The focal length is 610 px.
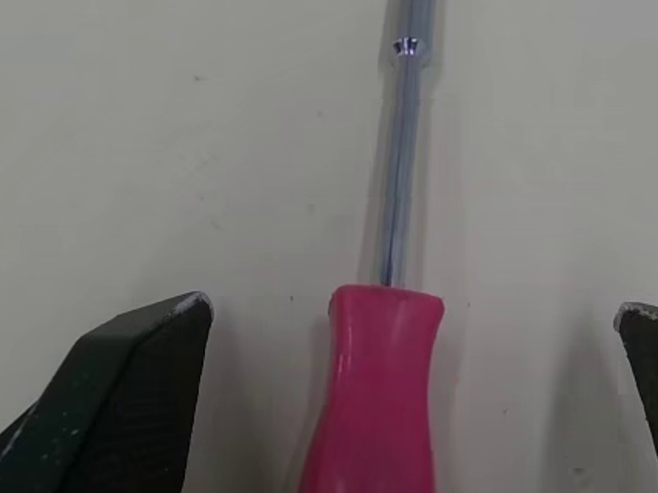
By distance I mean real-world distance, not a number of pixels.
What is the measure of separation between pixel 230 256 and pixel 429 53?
60 millimetres

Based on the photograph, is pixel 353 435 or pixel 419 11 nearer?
pixel 353 435

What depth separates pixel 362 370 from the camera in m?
0.089

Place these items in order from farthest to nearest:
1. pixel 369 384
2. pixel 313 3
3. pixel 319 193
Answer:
pixel 313 3, pixel 319 193, pixel 369 384

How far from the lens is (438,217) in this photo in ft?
0.371

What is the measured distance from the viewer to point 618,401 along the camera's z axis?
0.328ft

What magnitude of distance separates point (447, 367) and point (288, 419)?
28mm

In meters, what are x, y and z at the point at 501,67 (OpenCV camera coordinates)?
(0.037, -0.038, 0.129)

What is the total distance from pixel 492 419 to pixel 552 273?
0.030 meters

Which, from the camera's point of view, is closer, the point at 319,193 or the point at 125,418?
the point at 125,418

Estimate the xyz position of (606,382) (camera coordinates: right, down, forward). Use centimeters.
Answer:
(4.8, 2.4, 10.1)

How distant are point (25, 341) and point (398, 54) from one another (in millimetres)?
89

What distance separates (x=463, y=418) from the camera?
3.86 inches

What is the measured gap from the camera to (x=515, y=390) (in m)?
0.100

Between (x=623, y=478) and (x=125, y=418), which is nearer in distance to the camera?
(x=125, y=418)

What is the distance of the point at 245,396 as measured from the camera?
100 millimetres

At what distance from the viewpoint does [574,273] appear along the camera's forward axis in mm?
109

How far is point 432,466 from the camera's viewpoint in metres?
0.084

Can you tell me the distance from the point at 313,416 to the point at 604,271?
0.060 meters

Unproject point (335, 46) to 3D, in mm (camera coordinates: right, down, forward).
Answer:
(1, -42, 130)

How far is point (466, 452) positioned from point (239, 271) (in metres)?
0.050

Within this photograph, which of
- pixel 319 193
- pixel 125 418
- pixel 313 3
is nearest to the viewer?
pixel 125 418

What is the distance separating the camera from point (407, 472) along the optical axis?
8.2 centimetres
